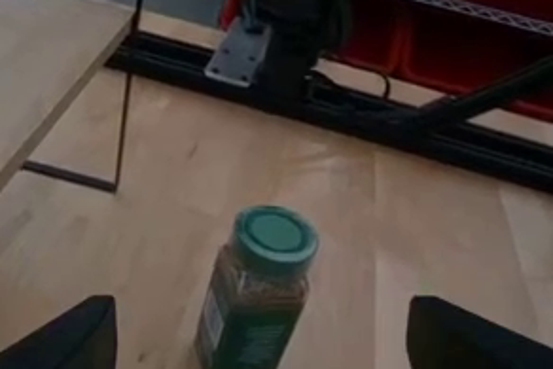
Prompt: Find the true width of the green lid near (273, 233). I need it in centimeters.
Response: 4.4 cm

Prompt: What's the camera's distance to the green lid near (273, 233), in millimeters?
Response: 315 mm

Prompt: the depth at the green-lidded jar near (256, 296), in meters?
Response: 0.318 m

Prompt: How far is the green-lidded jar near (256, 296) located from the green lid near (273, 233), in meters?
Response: 0.034 m

